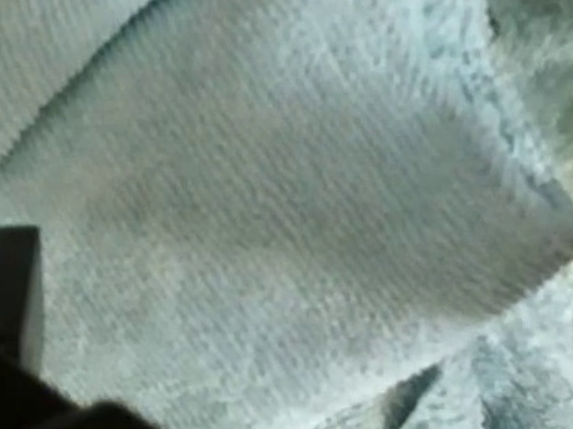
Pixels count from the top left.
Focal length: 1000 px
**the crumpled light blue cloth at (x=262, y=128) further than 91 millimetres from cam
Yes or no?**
yes

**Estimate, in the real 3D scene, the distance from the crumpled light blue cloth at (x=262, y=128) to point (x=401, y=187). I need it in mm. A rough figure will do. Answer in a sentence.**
My estimate is 25 millimetres.

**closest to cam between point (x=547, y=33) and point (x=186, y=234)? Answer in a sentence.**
I'd say point (x=186, y=234).

